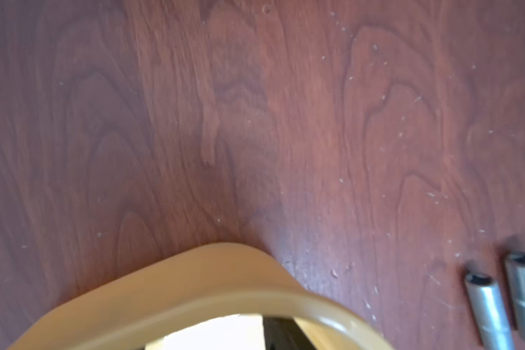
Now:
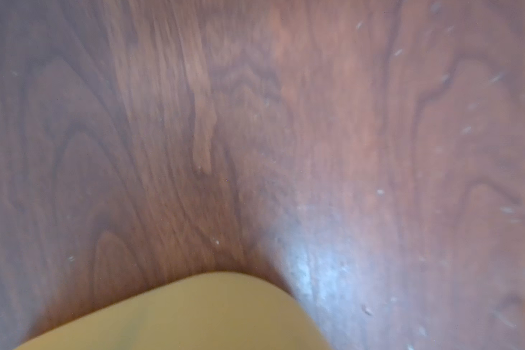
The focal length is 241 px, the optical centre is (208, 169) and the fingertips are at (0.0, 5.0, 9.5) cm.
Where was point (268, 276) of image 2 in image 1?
[258, 246]
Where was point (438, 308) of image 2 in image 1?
[386, 271]
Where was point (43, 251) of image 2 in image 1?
[76, 229]
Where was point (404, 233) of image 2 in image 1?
[360, 212]
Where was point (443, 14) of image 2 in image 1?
[380, 52]
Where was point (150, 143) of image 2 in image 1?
[167, 141]
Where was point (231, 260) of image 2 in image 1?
[229, 234]
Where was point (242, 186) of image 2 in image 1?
[238, 176]
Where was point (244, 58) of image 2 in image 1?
[240, 78]
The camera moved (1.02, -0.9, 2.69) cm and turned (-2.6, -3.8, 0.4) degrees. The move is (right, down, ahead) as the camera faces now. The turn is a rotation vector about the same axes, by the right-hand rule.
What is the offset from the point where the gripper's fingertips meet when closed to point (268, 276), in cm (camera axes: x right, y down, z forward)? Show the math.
Match in image 1: (258, 246)
Lens distortion: small
With the camera's turn undone = (258, 246) rotated by (2.6, 3.8, -0.4) degrees = (275, 235)
Shift in y = 235 − 276 = -41 px
Pixels from centre = 235 − 169 = 66 px
Depth = (focal length × move down − pixels from centre × move ahead) / shift = (241 × (-0.9) − 66 × 2.69) / (-41) = (-216.9 − 177.54) / (-41) = -394.44 / (-41) = 9.6 cm
Right of the camera ≈ 2.4 cm
Down from the camera ≈ 4.0 cm
From the fingertips = (right, down, depth) − fingertips = (2.4, 4.0, 9.6) − (0.0, 5.0, 9.5) = (2.4, -1.0, 0.1) cm
Between the fingers? maybe
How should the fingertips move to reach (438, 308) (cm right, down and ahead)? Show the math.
Match in image 1: (386, 271)
Lens distortion: small
With the camera's turn undone = (386, 271) rotated by (2.6, 3.8, -0.4) degrees = (409, 262)
Shift in y = 262 − 308 = -46 px
Pixels from centre = 262 − 169 = 93 px
Depth = (focal length × move down − pixels from centre × move ahead) / shift = (241 × (-0.9) − 93 × 2.69) / (-46) = (-216.9 − 250.17) / (-46) = -467.07 / (-46) = 10.2 cm
Right of the camera ≈ 9.8 cm
Down from the camera ≈ 5.5 cm
From the fingertips = (right, down, depth) − fingertips = (9.8, 5.5, 10.2) − (0.0, 5.0, 9.5) = (9.8, 0.5, 0.7) cm
Between the fingers? no
